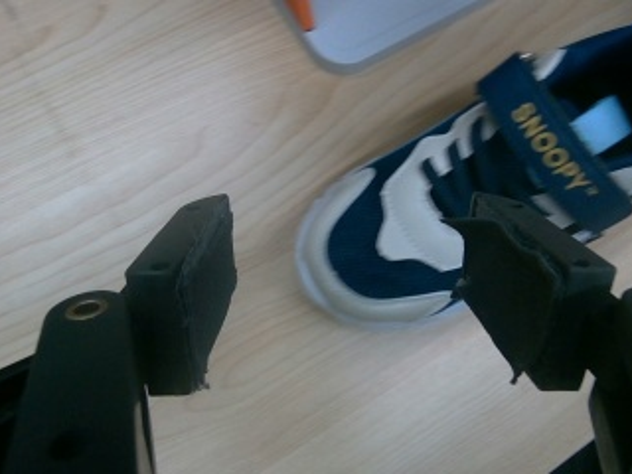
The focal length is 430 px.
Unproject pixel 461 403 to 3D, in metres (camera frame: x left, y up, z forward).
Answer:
(-0.079, -0.091, 0.230)

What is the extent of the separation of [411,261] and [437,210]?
2.6 cm

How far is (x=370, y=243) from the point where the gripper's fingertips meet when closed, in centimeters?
8.9

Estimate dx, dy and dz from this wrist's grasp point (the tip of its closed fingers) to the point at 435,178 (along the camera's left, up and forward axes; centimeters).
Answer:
(-4.8, 2.2, 8.5)

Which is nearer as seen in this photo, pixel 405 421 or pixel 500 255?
pixel 500 255

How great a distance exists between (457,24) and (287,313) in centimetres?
21.2

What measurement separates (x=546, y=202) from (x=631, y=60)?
0.091 meters

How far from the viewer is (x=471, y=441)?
0.227m

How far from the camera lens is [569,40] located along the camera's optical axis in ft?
0.919

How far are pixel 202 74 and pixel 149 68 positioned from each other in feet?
0.100

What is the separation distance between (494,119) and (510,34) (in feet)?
0.472

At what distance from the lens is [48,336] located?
0.066 m

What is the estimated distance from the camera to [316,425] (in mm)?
222

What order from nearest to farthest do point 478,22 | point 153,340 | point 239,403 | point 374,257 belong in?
point 153,340 → point 374,257 → point 239,403 → point 478,22

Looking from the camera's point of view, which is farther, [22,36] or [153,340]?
[22,36]

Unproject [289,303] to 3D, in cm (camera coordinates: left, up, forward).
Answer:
(1.4, -3.6, 23.2)

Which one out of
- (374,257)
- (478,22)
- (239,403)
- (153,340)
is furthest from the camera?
(478,22)

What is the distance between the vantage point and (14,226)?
226 mm

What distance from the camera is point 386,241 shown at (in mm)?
193

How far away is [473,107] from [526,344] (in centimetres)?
14.1

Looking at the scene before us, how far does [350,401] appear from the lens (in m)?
0.225

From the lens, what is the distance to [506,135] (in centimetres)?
17.1

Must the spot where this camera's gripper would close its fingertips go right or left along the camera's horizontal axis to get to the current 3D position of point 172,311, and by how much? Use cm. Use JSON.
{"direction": "left", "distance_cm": 3.2}

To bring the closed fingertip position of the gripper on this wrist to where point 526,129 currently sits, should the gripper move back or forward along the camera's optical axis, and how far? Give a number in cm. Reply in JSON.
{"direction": "forward", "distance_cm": 5.9}

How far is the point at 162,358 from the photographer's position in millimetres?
80

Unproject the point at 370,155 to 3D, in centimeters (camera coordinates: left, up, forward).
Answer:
(-3.2, 4.8, 25.2)
